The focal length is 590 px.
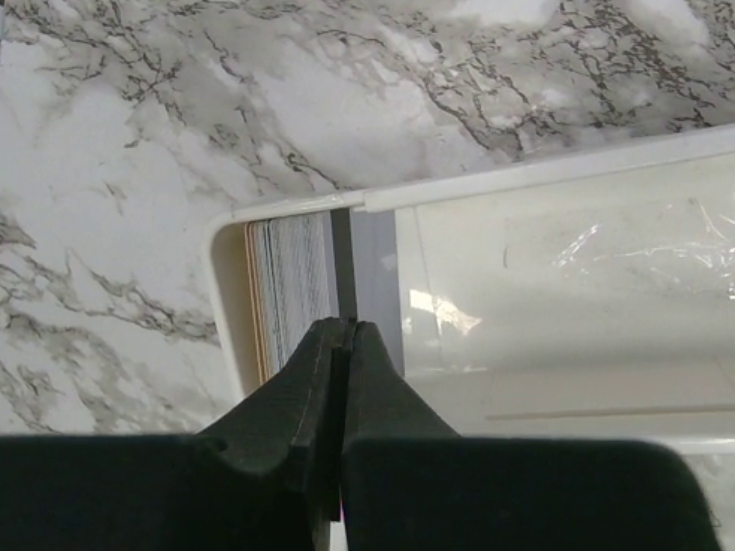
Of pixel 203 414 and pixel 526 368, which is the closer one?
pixel 526 368

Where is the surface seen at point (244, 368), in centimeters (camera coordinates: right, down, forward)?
(-4.8, 3.6, 22.8)

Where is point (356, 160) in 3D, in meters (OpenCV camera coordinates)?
(-0.005, -0.050, 0.254)

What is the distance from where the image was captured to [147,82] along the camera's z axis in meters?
0.279

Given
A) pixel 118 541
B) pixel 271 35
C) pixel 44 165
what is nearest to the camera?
pixel 118 541

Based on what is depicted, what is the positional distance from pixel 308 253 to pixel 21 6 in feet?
0.702

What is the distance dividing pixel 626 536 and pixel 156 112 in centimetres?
29.1

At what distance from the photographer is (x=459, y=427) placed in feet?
0.691

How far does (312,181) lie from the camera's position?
0.263 meters

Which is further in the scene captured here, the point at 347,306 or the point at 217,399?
the point at 217,399

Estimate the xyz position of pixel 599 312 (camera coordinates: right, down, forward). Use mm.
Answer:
(92, 15, 231)

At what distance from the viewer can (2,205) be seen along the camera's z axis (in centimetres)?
32.6

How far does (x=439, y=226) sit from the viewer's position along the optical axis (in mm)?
244

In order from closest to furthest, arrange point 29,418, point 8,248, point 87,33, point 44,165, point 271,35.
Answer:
1. point 271,35
2. point 87,33
3. point 44,165
4. point 8,248
5. point 29,418

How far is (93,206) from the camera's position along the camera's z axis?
1.003 ft

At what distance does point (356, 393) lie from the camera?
0.314 ft

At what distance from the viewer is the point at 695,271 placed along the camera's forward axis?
217 millimetres

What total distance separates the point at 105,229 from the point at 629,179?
252 millimetres

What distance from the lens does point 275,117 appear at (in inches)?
10.30

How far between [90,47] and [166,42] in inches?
1.77

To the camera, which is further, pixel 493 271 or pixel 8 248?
pixel 8 248

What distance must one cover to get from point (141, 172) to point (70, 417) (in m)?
0.159

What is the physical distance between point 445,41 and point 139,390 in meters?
0.241
